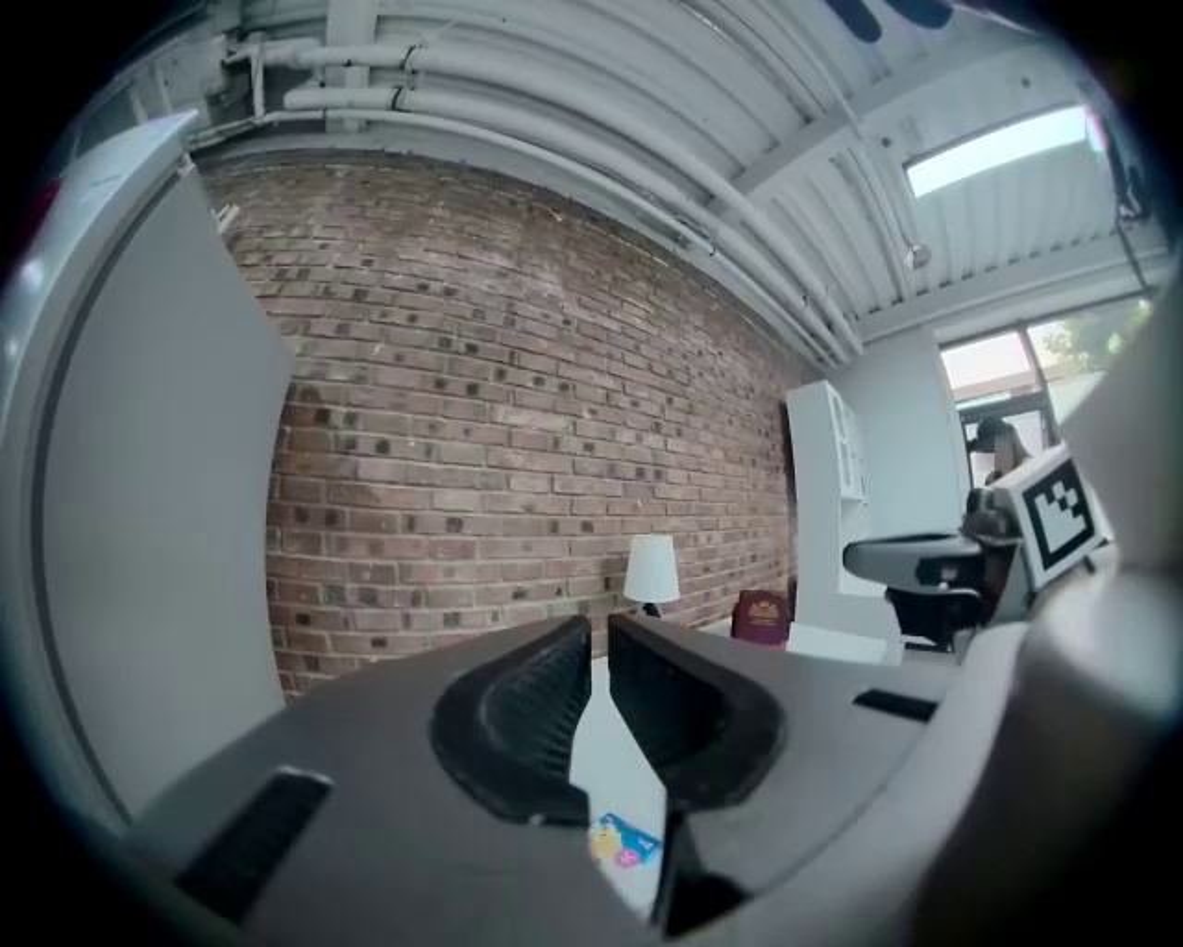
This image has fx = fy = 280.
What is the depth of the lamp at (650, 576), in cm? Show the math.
True size: about 13.8 cm
Endpoints: (627, 576), (677, 576)
Size in pixels = 677 - 627 = 50 px
Distance from the camera = focal length * true size / size in pixels = 280 * 13.8 / 50 = 77.3 cm
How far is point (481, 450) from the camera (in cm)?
68.8
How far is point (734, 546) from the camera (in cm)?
114.4
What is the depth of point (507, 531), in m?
0.695
